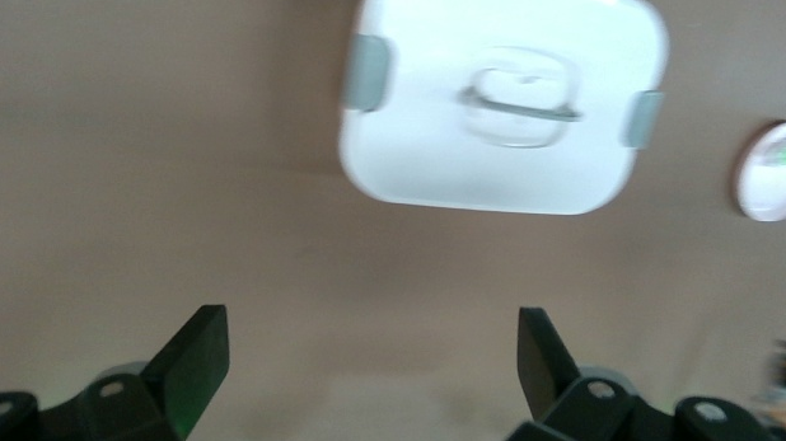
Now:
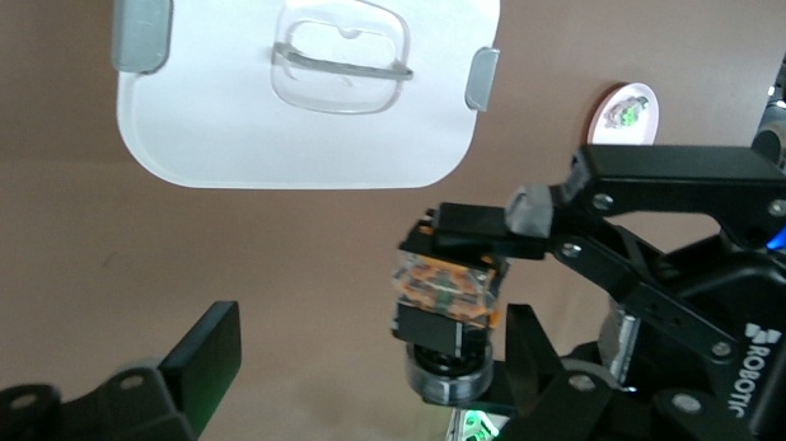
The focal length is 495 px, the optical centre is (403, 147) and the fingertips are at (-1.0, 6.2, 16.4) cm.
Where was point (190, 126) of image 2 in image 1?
[394, 153]
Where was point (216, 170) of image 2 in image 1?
[409, 190]
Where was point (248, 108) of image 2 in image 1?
[440, 140]
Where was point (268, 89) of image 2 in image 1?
[456, 125]
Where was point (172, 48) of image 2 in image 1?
[390, 92]
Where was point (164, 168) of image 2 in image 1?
[372, 186]
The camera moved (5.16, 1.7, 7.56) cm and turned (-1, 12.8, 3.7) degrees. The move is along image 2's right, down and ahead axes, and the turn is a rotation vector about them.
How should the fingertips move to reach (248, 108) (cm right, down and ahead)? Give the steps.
Match in image 1: (440, 140)
Lens distortion: small
Without the rotation = (440, 140) rotated by (1, -12.8, -3.7) degrees = (328, 132)
Disparity in x = 328 - 248 = 80 px
Pixels from centre = 328 - 403 = -75 px
Depth = (focal length × move right - pixels from centre × move ahead) / disparity = (495 × 5.16 - (-75) × 7.56) / 80 = (2554.2 - (-567)) / 80 = 3121.2 / 80 = 39.0 cm
Right of the camera = (x - centre x) × depth / focal length = (248 - 403) × 39.0 / 495 = -12.2 cm
Down from the camera = (y - centre y) × depth / focal length = (108 - 147) × 39.0 / 495 = -3.1 cm
From the fingertips = (right, down, depth) - fingertips = (-12.2, -3.1, 39.0) - (-1.0, 6.2, 16.4) = (-11.2, -9.3, 22.6) cm
Is that point where the fingertips would close? no
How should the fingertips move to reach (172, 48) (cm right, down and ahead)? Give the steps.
Match in image 1: (390, 92)
Lens distortion: small
Without the rotation = (390, 92) rotated by (1, -12.8, -3.7) degrees = (273, 86)
Disparity in x = 273 - 172 = 101 px
Pixels from centre = 273 - 403 = -130 px
Depth = (focal length × move right - pixels from centre × move ahead) / disparity = (495 × 5.16 - (-130) × 7.56) / 101 = (2554.2 - (-982.8)) / 101 = 3537 / 101 = 35.0 cm
Right of the camera ≈ -16.5 cm
Down from the camera ≈ -7.1 cm
From the fingertips = (right, down, depth) - fingertips = (-16.5, -7.1, 35.0) - (-1.0, 6.2, 16.4) = (-15.5, -13.3, 18.6) cm
Is that point where the fingertips would close? no
